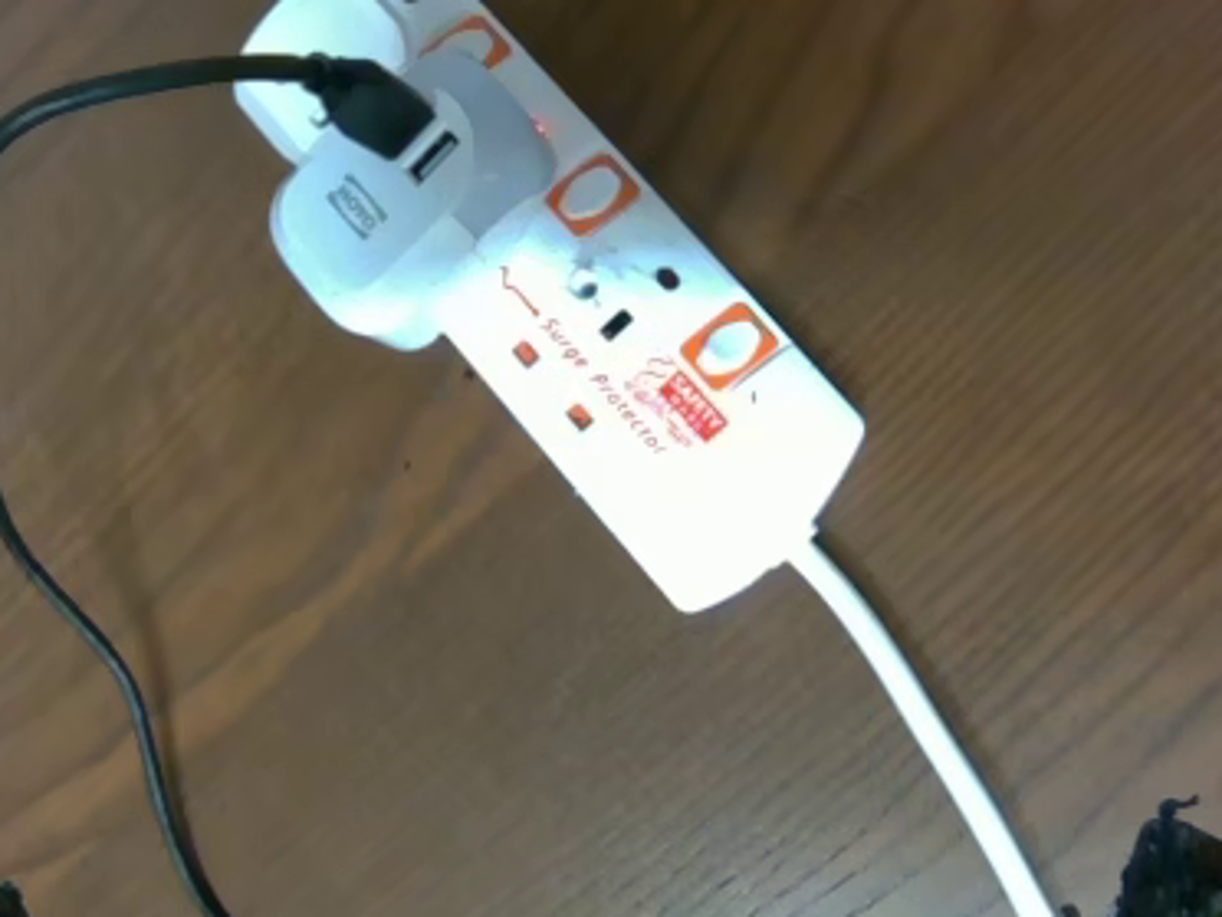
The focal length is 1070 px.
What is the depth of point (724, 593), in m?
0.265
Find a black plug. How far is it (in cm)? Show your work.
Pixel: (379, 113)
Endpoints: (317, 69), (416, 135)
Apparent size = sqrt((416 - 317)**2 + (135 - 69)**2) = 119 px
Actual size ~ 2.6 cm
Distance = focal length * actual size / apparent size = 1070 * 2.6 / 119 = 23.4 cm
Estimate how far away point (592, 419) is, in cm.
27.2
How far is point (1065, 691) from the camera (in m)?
0.266
